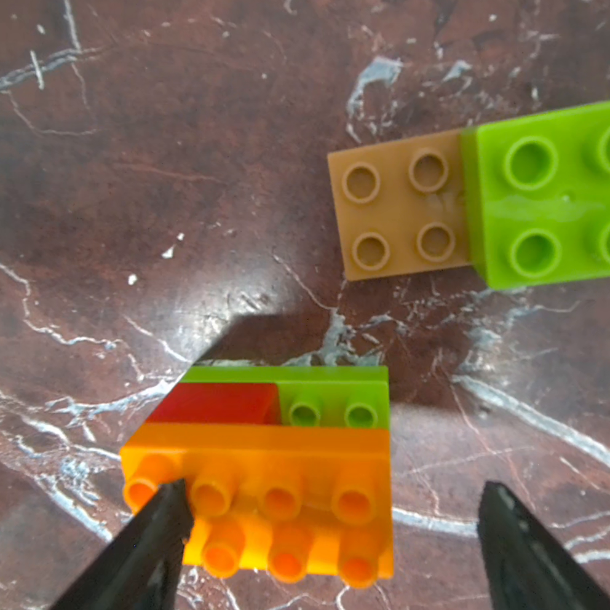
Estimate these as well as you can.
If someone who confuses left with right were asked to point at the object on the left here, which would they point at, the red brick located at (224, 403) or the lime green square brick located at (568, 192)?
the lime green square brick
Seen from the camera, to align the gripper with the lime green square brick located at (568, 192), should I move the lime green square brick located at (568, 192) right or left?
left
Suppose the tan studded brick located at (395, 204) gets towed away from the red brick located at (224, 403). Which side of the tan studded brick located at (395, 204) is at the back, right or left?
left
If the photo is rotated 90 degrees clockwise, which ends up farther right: the tan studded brick located at (395, 204) or the orange oblong studded brick located at (262, 480)?
the tan studded brick
Compared with the tan studded brick located at (395, 204), does the lime green studded brick located at (331, 409) have more room between it and the photo's bottom edge?
no
